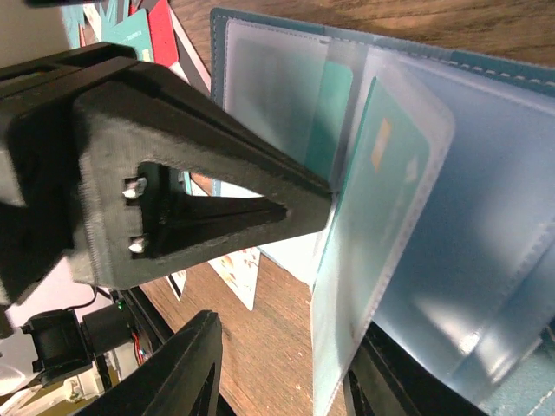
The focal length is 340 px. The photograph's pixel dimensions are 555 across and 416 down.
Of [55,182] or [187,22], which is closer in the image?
[55,182]

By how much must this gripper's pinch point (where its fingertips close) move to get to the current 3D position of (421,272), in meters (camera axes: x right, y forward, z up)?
(0.046, 0.014, 0.013)

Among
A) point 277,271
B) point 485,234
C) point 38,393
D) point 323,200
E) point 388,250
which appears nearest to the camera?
point 388,250

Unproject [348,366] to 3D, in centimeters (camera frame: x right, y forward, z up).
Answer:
(1.8, 8.5, -4.0)

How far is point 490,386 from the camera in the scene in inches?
3.97

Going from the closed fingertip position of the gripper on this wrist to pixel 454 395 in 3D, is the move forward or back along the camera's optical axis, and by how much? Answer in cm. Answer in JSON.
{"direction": "back", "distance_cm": 4.1}

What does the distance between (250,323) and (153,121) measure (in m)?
0.162

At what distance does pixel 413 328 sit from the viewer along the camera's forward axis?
0.117 meters

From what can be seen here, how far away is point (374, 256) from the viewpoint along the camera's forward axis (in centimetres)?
7.7

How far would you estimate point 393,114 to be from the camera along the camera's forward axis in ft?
0.260

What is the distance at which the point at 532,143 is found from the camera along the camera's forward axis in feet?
0.253

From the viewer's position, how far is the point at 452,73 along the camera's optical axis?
87 mm

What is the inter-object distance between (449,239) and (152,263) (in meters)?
0.094

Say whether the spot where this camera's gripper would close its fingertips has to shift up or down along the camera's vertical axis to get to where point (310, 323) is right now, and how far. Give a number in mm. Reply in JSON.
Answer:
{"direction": "down", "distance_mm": 22}

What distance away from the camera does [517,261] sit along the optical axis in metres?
0.086

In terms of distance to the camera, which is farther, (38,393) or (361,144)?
(38,393)

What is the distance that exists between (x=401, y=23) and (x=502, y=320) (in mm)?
87

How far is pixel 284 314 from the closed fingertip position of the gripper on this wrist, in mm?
90

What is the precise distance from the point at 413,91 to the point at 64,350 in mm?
510

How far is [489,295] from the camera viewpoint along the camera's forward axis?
9.4 centimetres

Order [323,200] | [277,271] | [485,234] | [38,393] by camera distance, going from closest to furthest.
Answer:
[485,234] < [323,200] < [277,271] < [38,393]

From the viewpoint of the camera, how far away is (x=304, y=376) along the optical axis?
18.3cm

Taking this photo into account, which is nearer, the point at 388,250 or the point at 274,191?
the point at 388,250

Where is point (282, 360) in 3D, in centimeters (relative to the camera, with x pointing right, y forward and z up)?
(0.4, 19.7, -9.0)

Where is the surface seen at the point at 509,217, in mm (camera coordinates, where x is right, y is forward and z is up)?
(59, 85, -3)
